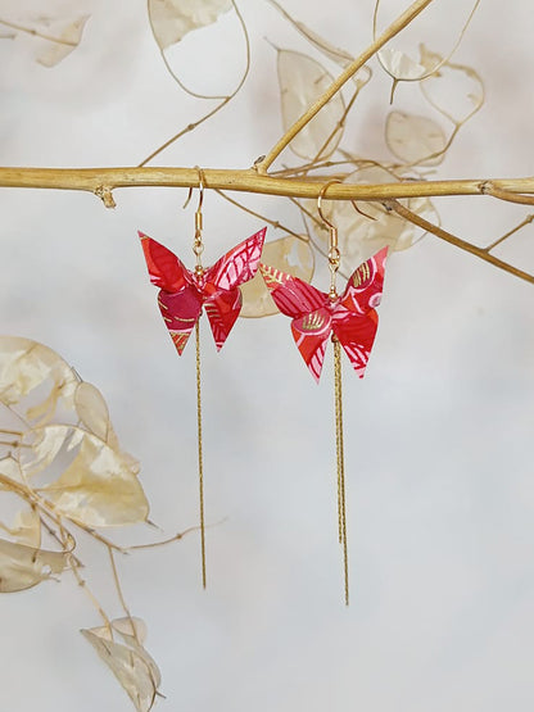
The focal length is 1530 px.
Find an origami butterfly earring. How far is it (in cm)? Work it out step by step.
Pixel: (333, 323)
Edges: (325, 185), (348, 601)
Span in the image = sqrt((348 - 325)**2 + (601 - 185)**2) = 417 px
Actual span ~ 10.2 cm
Distance from the camera = focal length * actual span / span in the image = 1530 * 10.2 / 417 = 37.4 cm
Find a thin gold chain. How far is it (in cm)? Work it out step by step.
Pixel: (340, 467)
Edges: (335, 339), (345, 603)
Span in the image = sqrt((345 - 335)**2 + (603 - 339)**2) = 264 px
Actual span ~ 6.7 cm
Distance from the camera = focal length * actual span / span in the image = 1530 * 6.7 / 264 = 38.8 cm
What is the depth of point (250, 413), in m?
0.471
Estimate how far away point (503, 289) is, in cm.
47.5
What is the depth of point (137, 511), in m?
0.422
